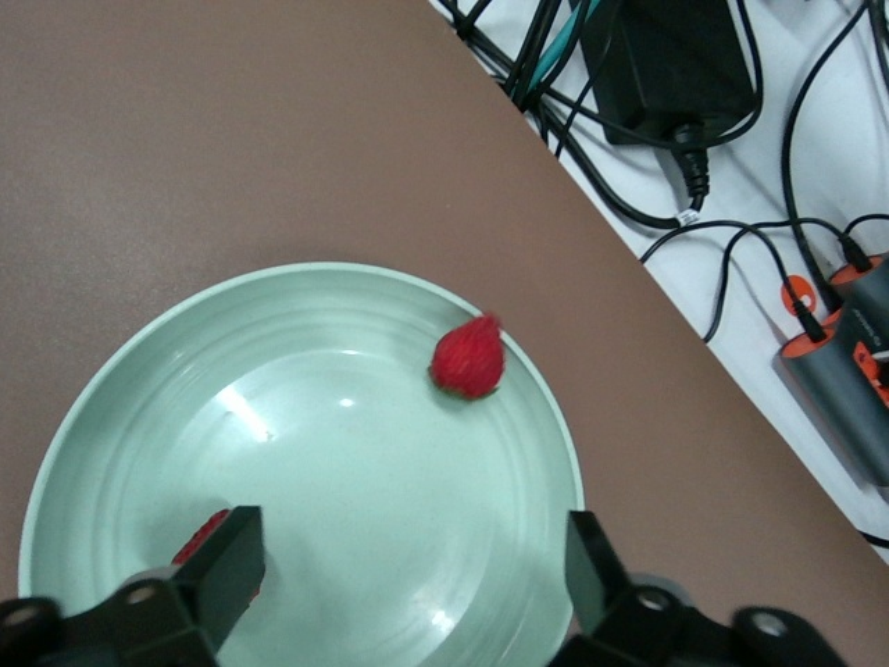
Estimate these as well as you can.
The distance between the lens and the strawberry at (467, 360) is 22.0 centimetres.
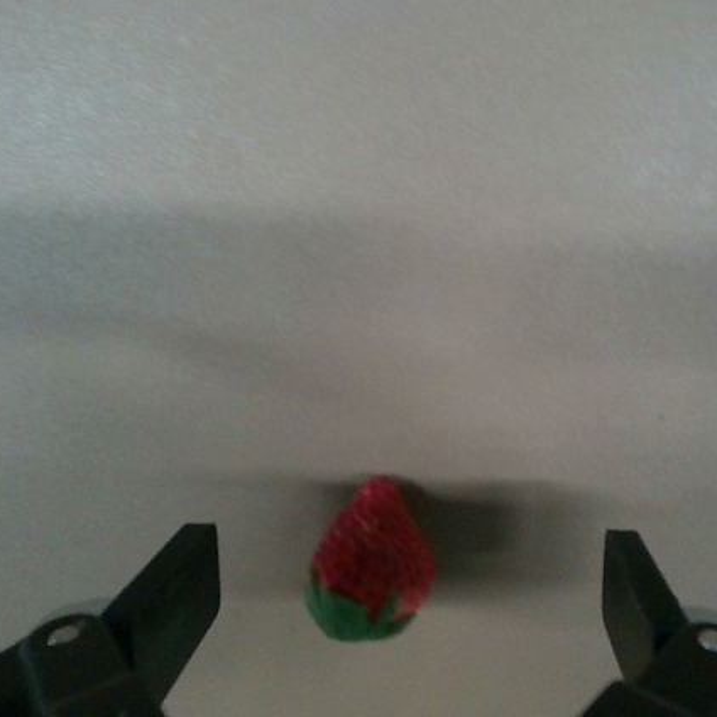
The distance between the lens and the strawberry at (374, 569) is 15.7 centimetres.
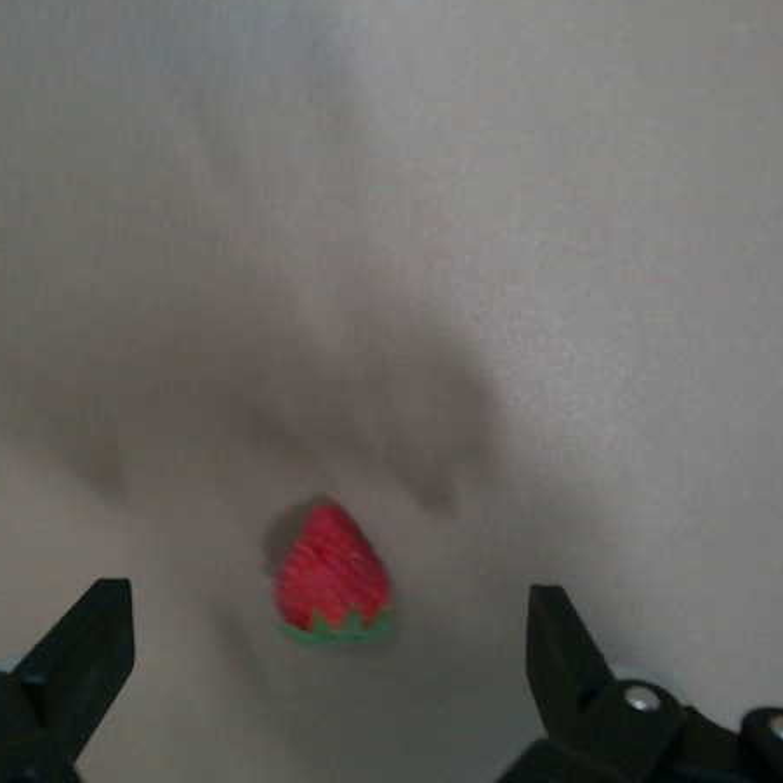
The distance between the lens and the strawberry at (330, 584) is 18.6 centimetres.
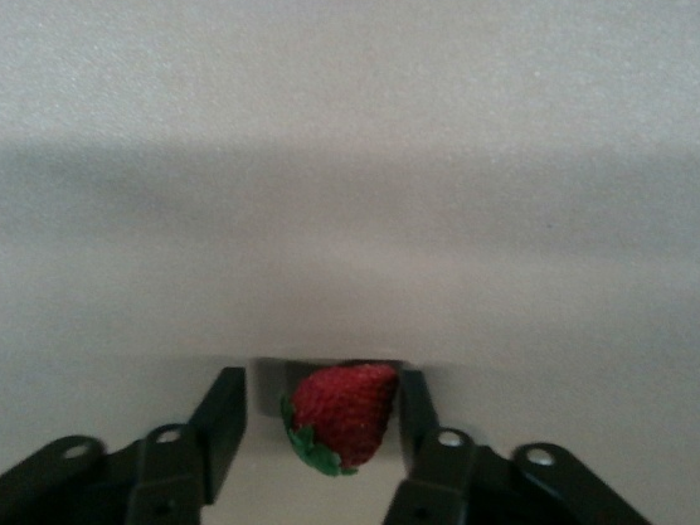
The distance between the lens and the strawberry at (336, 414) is 13.9 centimetres.
